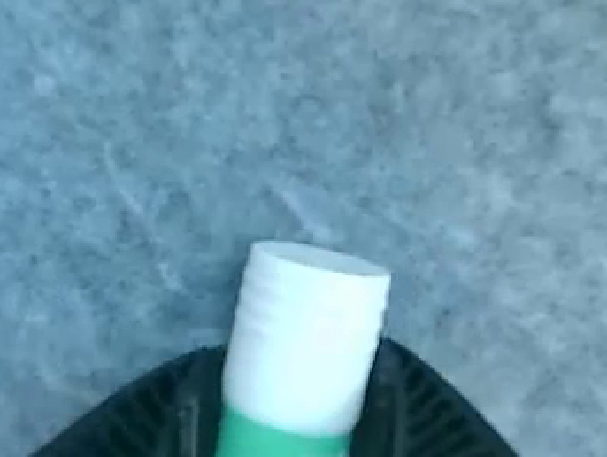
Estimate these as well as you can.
The distance between the camera and pixel (414, 433) comes out to 4 inches.
From the lens, pixel (531, 55) is about 5 inches away.
The camera sees pixel (94, 358) at a depth of 5 inches.
Judging by eye, the glue stick at (308, 305) is 4 inches from the camera.
